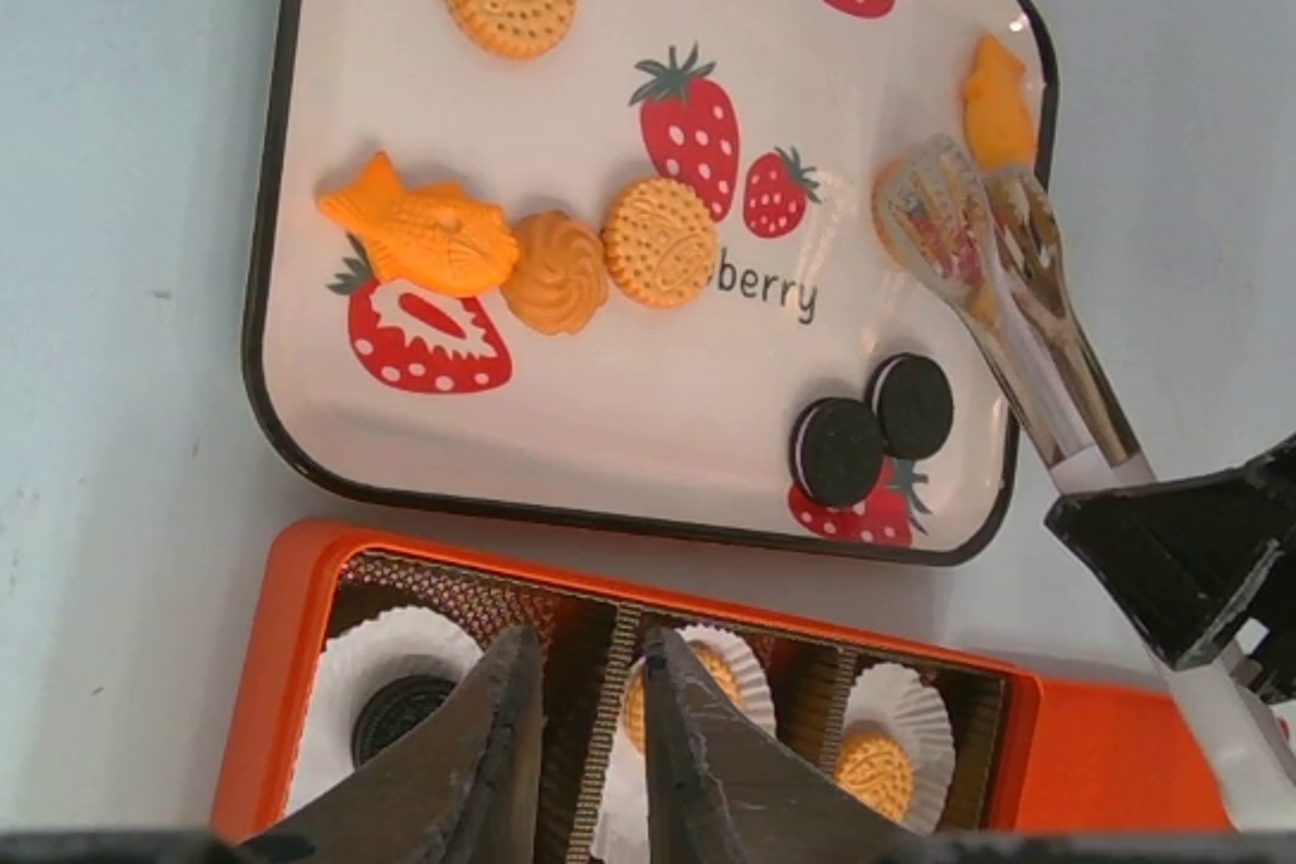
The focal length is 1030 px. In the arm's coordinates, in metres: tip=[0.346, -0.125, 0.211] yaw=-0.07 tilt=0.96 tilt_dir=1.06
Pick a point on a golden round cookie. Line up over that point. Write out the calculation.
Golden round cookie: at (515, 24)
Spot straight below the gripper: (291, 569)
Gap right in the picture ≈ 0.081 m
Gap up in the picture ≈ 0.176 m
Picture right, in the arm's axes = (cos(yaw), sin(yaw)) = (cos(-0.07), sin(-0.07)) = (0.998, -0.070)
Picture up, in the arm's axes = (-sin(yaw), cos(yaw)) = (0.070, 0.998)
Move = gap right · picture right + gap up · picture up = 0.081 · (0.998, -0.070) + 0.176 · (0.070, 0.998) = (0.093, 0.170) m
New position = tip + move = (0.346, -0.125) + (0.093, 0.170) = (0.439, 0.045) m
Length of the move = √(0.093² + 0.170²) = 0.194 m
Lined up already (within 0.02 m)? 0.194 ≥ 0.02, so no
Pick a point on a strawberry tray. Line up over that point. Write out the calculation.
Strawberry tray: at (754, 70)
Spot straight below the gripper: (291, 569)
Gap right in the picture ≈ 0.190 m
Gap up in the picture ≈ 0.187 m
Picture right, in the arm's axes = (cos(yaw), sin(yaw)) = (cos(-0.07), sin(-0.07)) = (0.998, -0.070)
Picture up, in the arm's axes = (-sin(yaw), cos(yaw)) = (0.070, 0.998)
Move = gap right · picture right + gap up · picture up = 0.190 · (0.998, -0.070) + 0.187 · (0.070, 0.998) = (0.203, 0.173) m
New position = tip + move = (0.346, -0.125) + (0.203, 0.173) = (0.549, 0.048) m
Length of the move = √(0.203² + 0.173²) = 0.267 m
Lined up already (within 0.02 m)? 0.267 ≥ 0.02, so no
